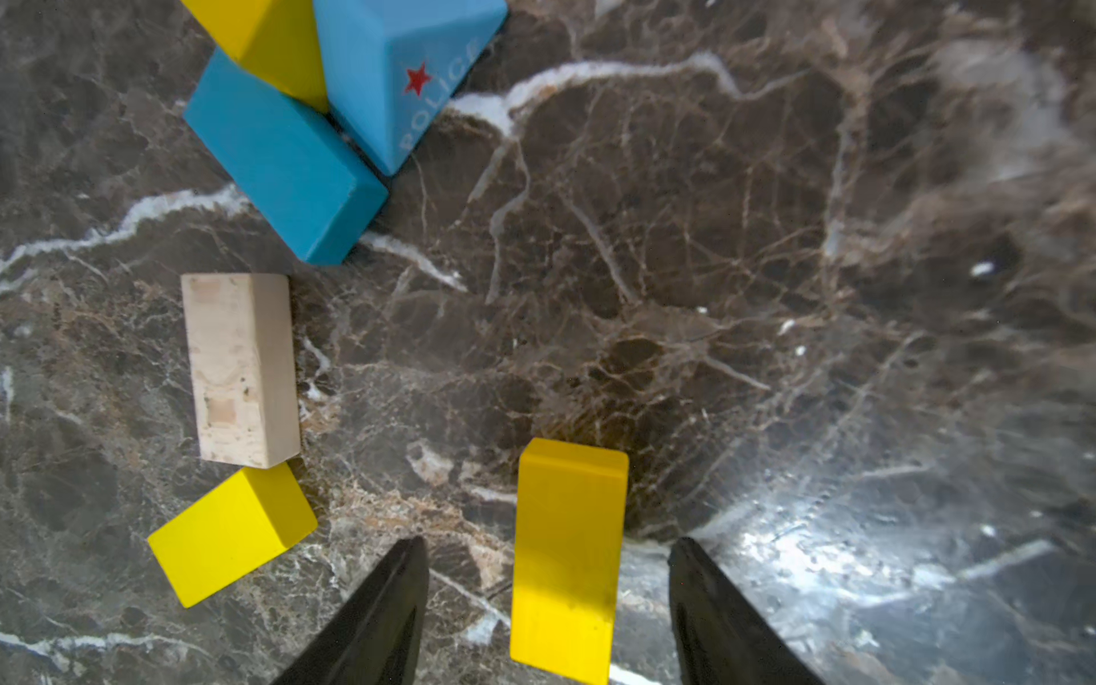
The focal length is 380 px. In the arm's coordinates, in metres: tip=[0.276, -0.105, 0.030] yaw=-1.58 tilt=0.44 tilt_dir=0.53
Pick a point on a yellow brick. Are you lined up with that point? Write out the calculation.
Yellow brick: at (565, 557)
Spot straight below the gripper: (543, 558)
Error right in the image: about 0.006 m
Error up in the image: about 0.001 m
Image right, in the arm's axes = (cos(yaw), sin(yaw)) = (cos(-1.58), sin(-1.58)) = (-0.009, -1.000)
Image up, in the arm's axes = (-sin(yaw), cos(yaw)) = (1.000, -0.009)
Move = error right * image right + error up * image up = 0.006 * (-0.009, -1.000) + 0.001 * (1.000, -0.009) = (0.001, -0.006) m
New position = tip + move = (0.276, -0.105) + (0.001, -0.006) = (0.277, -0.111) m
Distance to move = sqrt(0.001^2 + (-0.006)^2) = 0.006 m
Lined up (within 0.02 m)? 0.006 < 0.02, so yes
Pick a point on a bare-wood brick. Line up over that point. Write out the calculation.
Bare-wood brick: at (240, 370)
Spot straight below the gripper: (543, 558)
Error right in the image: about -0.101 m
Error up in the image: about 0.039 m
Image right, in the arm's axes = (cos(yaw), sin(yaw)) = (cos(-1.58), sin(-1.58)) = (-0.009, -1.000)
Image up, in the arm's axes = (-sin(yaw), cos(yaw)) = (1.000, -0.009)
Move = error right * image right + error up * image up = -0.101 * (-0.009, -1.000) + 0.039 * (1.000, -0.009) = (0.040, 0.101) m
New position = tip + move = (0.276, -0.105) + (0.040, 0.101) = (0.316, -0.004) m
Distance to move = sqrt(0.040^2 + 0.101^2) = 0.109 m
Lined up before moving (within 0.02 m)? 0.109 >= 0.02, so no
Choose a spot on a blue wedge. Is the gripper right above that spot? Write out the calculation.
Blue wedge: at (404, 76)
Spot straight below the gripper: (543, 558)
Error right in the image: about -0.034 m
Error up in the image: about 0.111 m
Image right, in the arm's axes = (cos(yaw), sin(yaw)) = (cos(-1.58), sin(-1.58)) = (-0.009, -1.000)
Image up, in the arm's axes = (-sin(yaw), cos(yaw)) = (1.000, -0.009)
Move = error right * image right + error up * image up = -0.034 * (-0.009, -1.000) + 0.111 * (1.000, -0.009) = (0.111, 0.033) m
New position = tip + move = (0.276, -0.105) + (0.111, 0.033) = (0.387, -0.072) m
Distance to move = sqrt(0.111^2 + 0.033^2) = 0.116 m
Lined up (within 0.02 m)? 0.116 >= 0.02, so no
